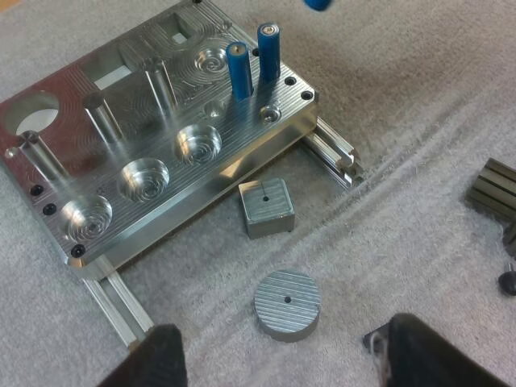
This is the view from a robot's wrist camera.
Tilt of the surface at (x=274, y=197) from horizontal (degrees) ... 2
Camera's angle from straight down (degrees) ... 30
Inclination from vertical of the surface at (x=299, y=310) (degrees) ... 89
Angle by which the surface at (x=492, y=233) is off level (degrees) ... 0
